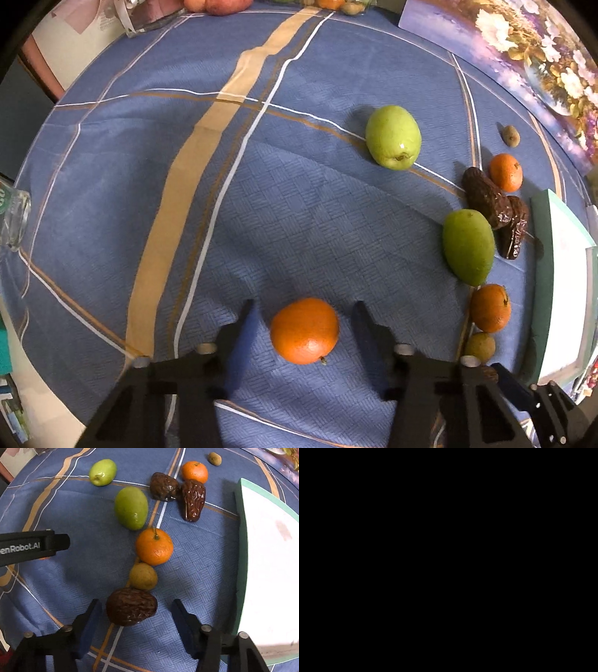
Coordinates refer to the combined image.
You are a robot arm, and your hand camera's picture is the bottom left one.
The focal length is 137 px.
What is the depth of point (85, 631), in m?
0.07
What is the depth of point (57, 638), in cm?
6.2
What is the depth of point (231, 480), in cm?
14.9
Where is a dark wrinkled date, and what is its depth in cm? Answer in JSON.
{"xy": [131, 606], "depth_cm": 10.5}
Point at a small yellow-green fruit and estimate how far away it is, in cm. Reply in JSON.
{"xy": [143, 576], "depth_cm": 11.7}
